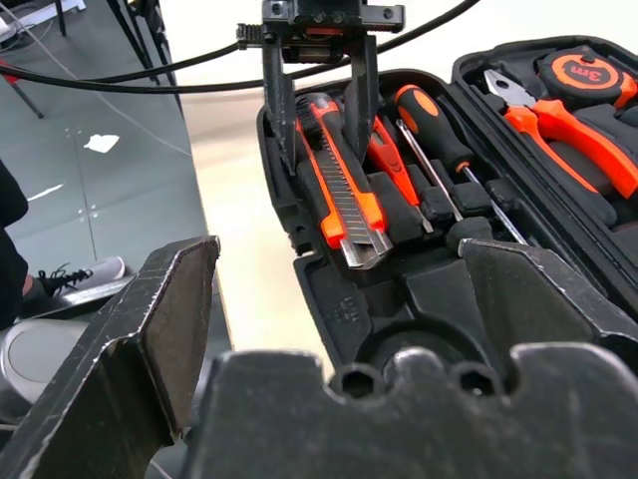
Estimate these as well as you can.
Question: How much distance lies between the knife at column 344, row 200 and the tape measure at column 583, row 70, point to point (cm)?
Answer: 22.0

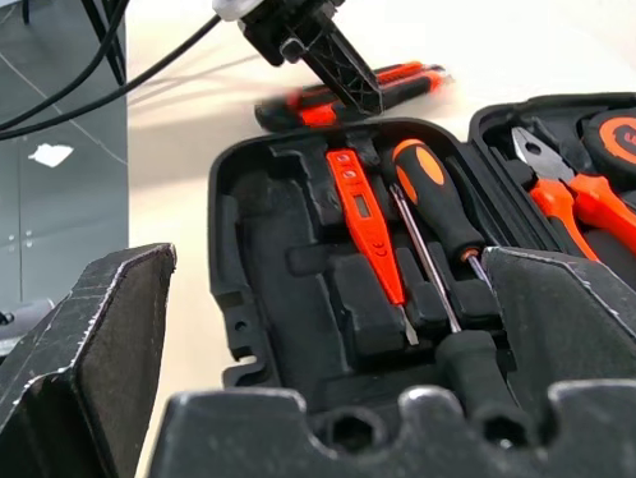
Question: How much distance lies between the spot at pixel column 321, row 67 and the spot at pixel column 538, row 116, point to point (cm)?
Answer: 13.4

